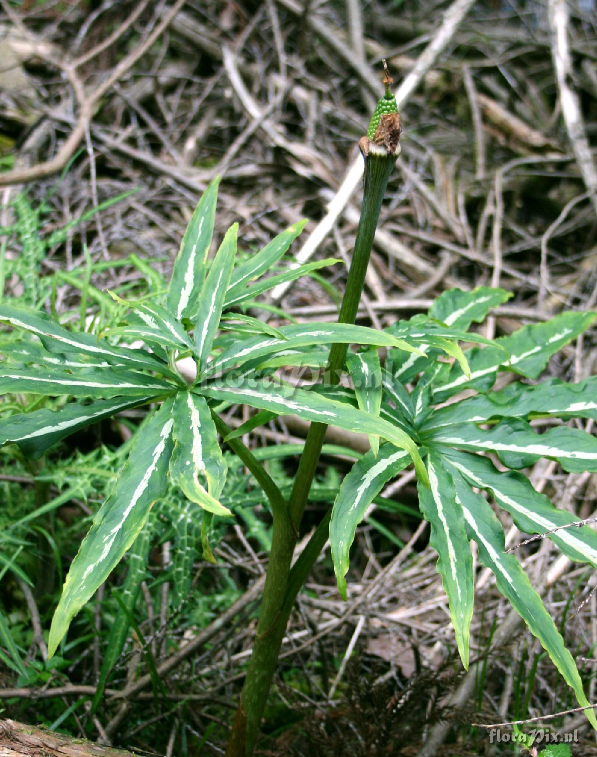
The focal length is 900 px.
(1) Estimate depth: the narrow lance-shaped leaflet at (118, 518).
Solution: 0.456 m
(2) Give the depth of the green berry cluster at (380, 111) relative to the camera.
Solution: 0.456 m
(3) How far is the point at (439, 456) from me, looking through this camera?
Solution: 0.524 m
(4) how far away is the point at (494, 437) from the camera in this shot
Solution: 0.527 m
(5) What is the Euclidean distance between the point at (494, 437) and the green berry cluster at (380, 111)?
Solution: 0.198 m
